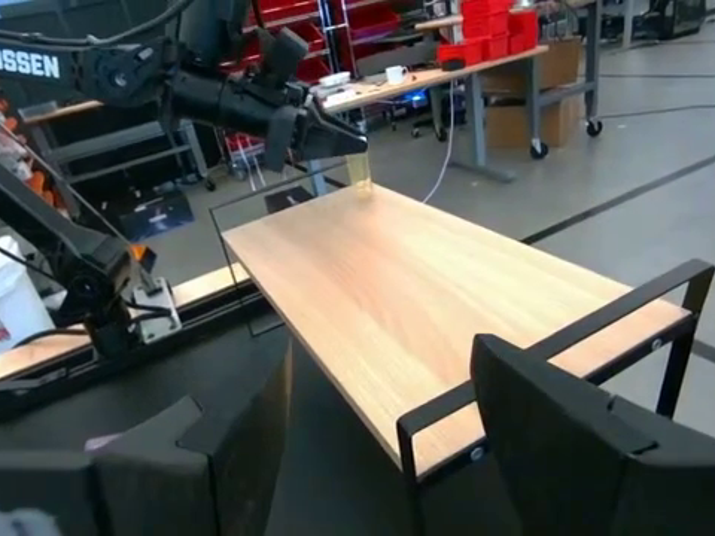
Q: how far away is the spot at (x=677, y=195) from the camera in this shot
In m, please.
A: Roughly 2.57 m.
Q: Which of the two, the spot at (x=587, y=460) or the spot at (x=685, y=295), is further from the camera?
A: The spot at (x=685, y=295).
Q: I'm trying to figure out if the spot at (x=519, y=198) or the spot at (x=609, y=234) is closer to the camera. Which?
A: The spot at (x=609, y=234).
Q: Estimate the distance from the camera to the spot at (x=508, y=109). In m, please.
A: Roughly 3.48 m.
Q: What's the range from the camera to the spot at (x=621, y=179)? In m, please.
A: Roughly 2.86 m.
Q: In the actual world, the spot at (x=508, y=109) is how far from the spot at (x=621, y=179)? In m, please.
A: Roughly 0.98 m.
